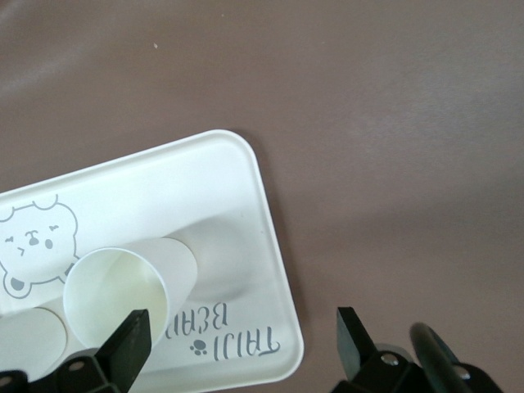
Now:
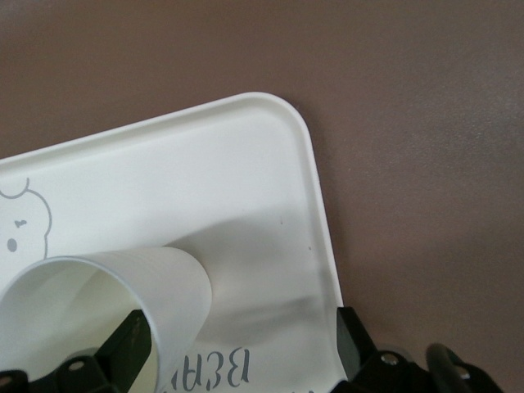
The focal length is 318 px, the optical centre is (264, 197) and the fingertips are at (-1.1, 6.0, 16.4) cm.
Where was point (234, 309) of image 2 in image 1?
[213, 277]
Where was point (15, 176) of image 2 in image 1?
[46, 193]
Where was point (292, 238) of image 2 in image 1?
[250, 226]
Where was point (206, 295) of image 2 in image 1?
[193, 268]
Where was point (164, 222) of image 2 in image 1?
[160, 221]
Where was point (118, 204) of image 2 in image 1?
[125, 210]
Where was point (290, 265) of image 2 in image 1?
[249, 244]
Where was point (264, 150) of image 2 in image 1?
[226, 168]
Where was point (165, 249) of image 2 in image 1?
[163, 239]
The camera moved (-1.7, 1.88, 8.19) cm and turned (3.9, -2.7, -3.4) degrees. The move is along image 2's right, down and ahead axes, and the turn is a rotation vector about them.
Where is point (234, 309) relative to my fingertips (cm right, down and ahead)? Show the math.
In image 1: (213, 277)
Lens distortion: small, but the point shifts too little to triangulate reliably
Depth ≈ 18.3 cm
Right of the camera = (x − centre x) × depth ÷ focal length = (234 − 264) × 18.3 ÷ 318 = -1.7 cm
Down from the camera = (y − centre y) × depth ÷ focal length = (309 − 197) × 18.3 ÷ 318 = 6.4 cm
From the fingertips = (right, down, depth) − fingertips = (-1.7, 6.4, 18.3) − (-1.1, 6.0, 16.4) = (-0.6, 0.4, 1.9) cm
Is that point where the fingertips would close? no
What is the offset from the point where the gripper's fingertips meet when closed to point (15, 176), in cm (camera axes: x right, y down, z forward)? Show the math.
In image 1: (46, 193)
Lens distortion: small
Corrected for the turn = (46, 193) rotated by (-3.9, 2.7, 3.4) degrees = (67, 202)
Shift in x = 67 − 15 = 52 px
Pixels from centre = 67 − 264 = -197 px
Depth = (focal length × move right − pixels from centre × move ahead) ÷ shift = (318 × (-1.7) − (-197) × 8.19) ÷ 52 = (-540.6 − (-1613.43)) ÷ 52 = 1072.83 ÷ 52 = 20.6 cm
Right of the camera ≈ -16.4 cm
Down from the camera ≈ -1.4 cm
From the fingertips = (right, down, depth) − fingertips = (-16.4, -1.4, 20.6) − (-1.1, 6.0, 16.4) = (-15.3, -7.4, 4.2) cm
Is that point where the fingertips would close? no
